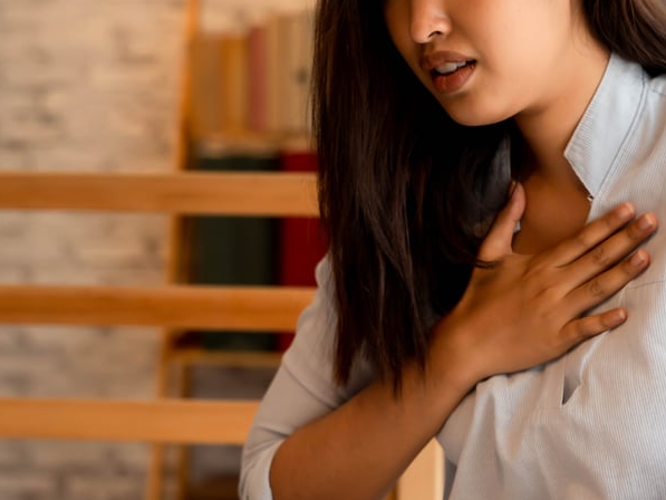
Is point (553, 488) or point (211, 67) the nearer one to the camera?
point (553, 488)

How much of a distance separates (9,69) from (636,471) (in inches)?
122

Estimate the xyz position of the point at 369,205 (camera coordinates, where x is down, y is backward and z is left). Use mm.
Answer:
(-45, -1372, -38)

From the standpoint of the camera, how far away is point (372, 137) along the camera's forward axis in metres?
1.40

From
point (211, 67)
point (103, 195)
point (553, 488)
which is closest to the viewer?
point (553, 488)

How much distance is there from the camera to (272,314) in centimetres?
203

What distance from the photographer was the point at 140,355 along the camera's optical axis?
3.93 m

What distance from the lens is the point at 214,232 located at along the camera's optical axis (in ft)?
11.9

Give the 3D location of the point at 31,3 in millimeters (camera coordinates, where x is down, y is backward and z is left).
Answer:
(-696, -3923, 845)

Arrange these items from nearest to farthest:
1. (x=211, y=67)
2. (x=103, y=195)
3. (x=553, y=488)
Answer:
1. (x=553, y=488)
2. (x=103, y=195)
3. (x=211, y=67)

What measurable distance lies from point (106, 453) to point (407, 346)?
8.99ft

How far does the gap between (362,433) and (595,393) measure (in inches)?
11.4

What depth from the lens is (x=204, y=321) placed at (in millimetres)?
2035

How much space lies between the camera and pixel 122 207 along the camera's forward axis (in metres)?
2.02

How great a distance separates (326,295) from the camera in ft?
4.75

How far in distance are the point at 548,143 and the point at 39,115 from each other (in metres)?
2.83

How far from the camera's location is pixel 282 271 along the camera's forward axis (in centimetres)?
362

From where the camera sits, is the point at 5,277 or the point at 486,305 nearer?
the point at 486,305

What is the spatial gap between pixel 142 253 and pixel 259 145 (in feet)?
1.64

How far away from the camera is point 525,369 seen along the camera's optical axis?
1.27m

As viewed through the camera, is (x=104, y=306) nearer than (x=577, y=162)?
No

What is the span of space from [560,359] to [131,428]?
932mm

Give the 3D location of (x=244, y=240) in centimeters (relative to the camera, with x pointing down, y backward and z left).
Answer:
(-3, -361, 23)
